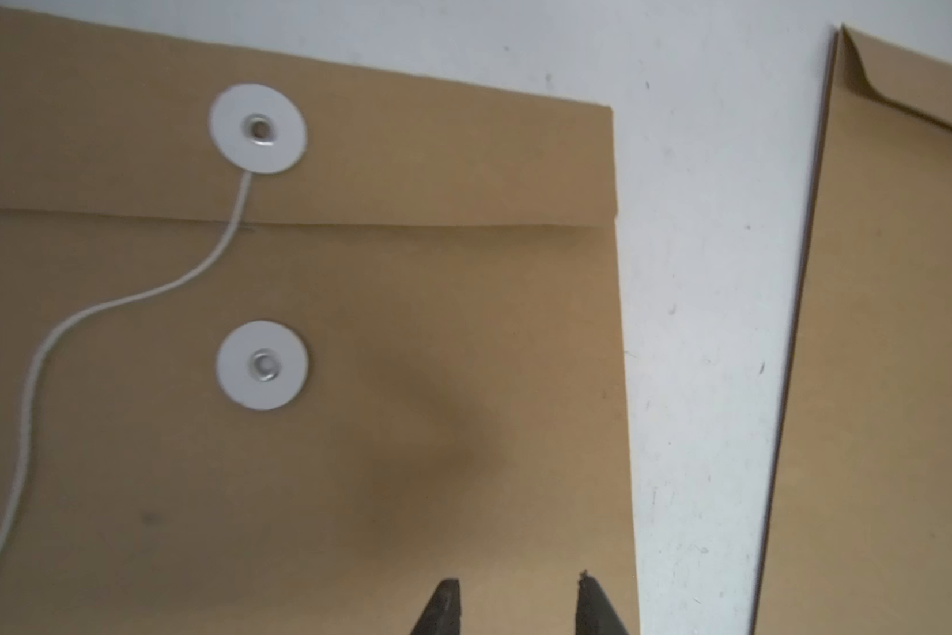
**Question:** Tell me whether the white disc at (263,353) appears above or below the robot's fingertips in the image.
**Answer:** Above

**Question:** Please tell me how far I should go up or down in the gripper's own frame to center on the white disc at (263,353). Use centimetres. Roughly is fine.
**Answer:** 4 cm up

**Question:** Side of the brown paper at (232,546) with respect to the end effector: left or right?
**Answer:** Left

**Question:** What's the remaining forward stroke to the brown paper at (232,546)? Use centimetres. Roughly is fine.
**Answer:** ~2 cm

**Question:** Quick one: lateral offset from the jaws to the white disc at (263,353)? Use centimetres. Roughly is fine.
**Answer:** 7 cm left

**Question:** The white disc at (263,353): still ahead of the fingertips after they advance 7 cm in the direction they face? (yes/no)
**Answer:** No

